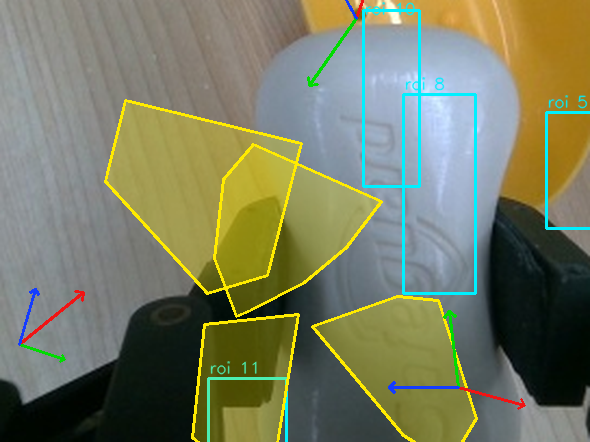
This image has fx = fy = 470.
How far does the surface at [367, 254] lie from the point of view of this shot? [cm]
8 cm
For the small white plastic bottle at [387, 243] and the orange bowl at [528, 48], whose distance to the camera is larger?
The orange bowl
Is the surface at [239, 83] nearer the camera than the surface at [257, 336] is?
No
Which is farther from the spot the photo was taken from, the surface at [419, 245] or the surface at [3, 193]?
The surface at [3, 193]
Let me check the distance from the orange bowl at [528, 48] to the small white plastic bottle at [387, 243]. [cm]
10 cm
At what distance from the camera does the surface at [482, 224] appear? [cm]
8 cm
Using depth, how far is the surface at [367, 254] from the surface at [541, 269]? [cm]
3 cm
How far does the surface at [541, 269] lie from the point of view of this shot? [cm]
7 cm
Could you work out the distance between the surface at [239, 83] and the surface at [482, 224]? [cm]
12 cm
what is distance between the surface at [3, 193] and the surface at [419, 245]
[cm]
16 cm
